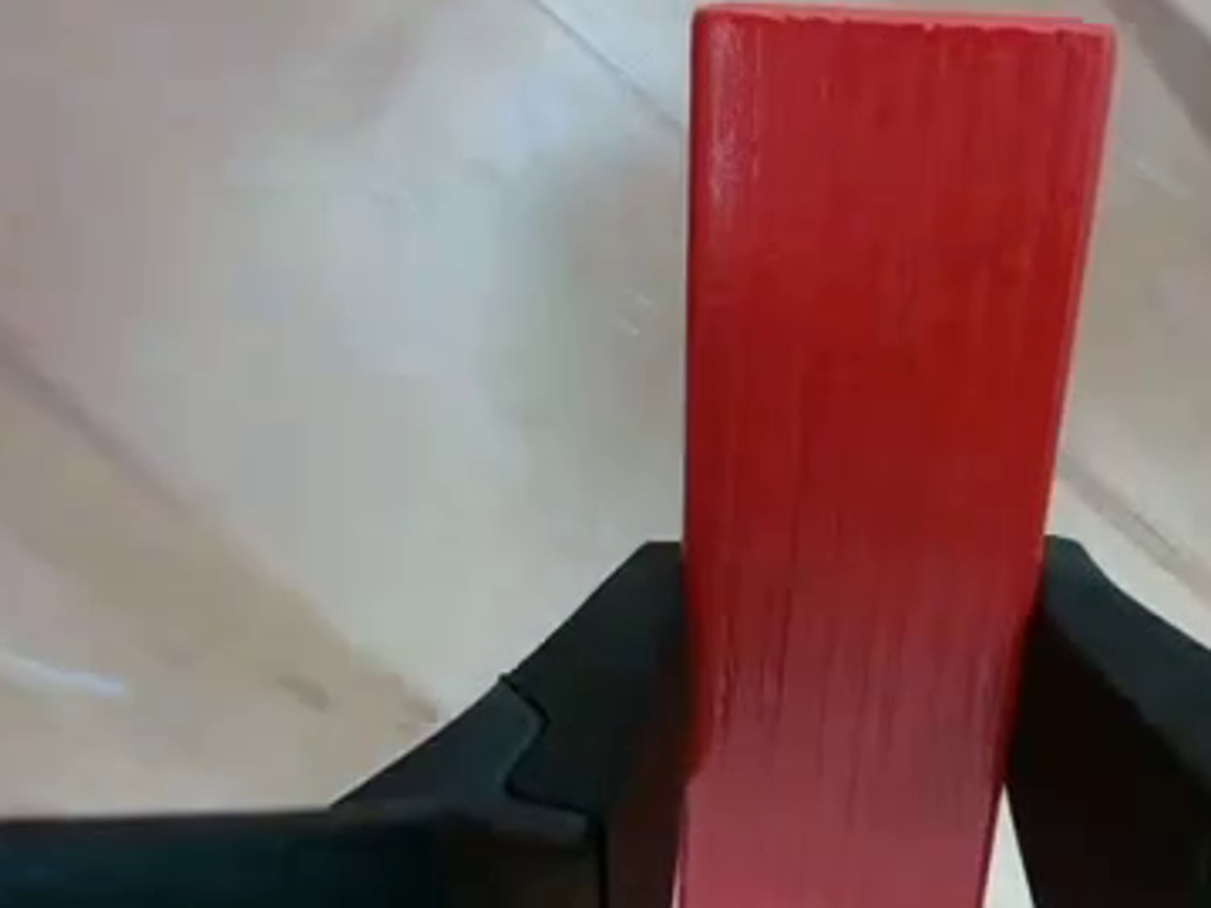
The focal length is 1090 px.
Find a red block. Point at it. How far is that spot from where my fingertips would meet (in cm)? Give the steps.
Where the fingertips would meet: pixel (861, 600), depth ≈ 10.9 cm
Red block: pixel (899, 129), depth ≈ 7.3 cm
Forward = object depth − fingertip depth = 7.3 − 10.9 = -3.6 cm
Right of the fingertips ≈ -0.1 cm
Down from the fingertips ≈ -3.8 cm
Distance = √(forward² + right² + down²) = √((-3.6)² + (-0.1)² + (-3.8)²) = 5.2 cm
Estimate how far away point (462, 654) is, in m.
0.159
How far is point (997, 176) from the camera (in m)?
0.074
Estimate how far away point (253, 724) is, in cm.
16.8
